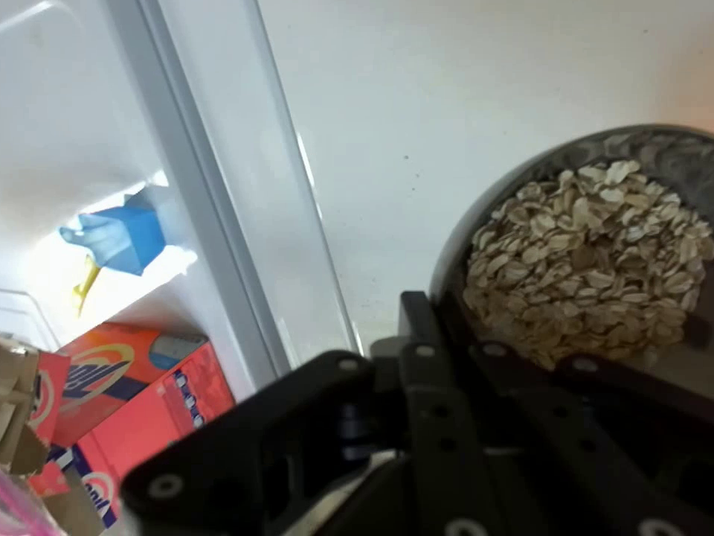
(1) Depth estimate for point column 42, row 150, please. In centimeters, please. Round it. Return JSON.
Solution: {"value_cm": 60}
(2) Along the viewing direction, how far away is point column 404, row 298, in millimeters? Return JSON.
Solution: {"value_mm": 164}
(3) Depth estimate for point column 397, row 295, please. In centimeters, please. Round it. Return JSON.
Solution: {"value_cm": 43}
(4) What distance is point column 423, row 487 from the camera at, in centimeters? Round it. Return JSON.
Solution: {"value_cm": 8}
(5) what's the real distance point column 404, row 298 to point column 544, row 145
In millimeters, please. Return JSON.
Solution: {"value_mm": 194}
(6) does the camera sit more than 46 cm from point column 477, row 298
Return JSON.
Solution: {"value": false}
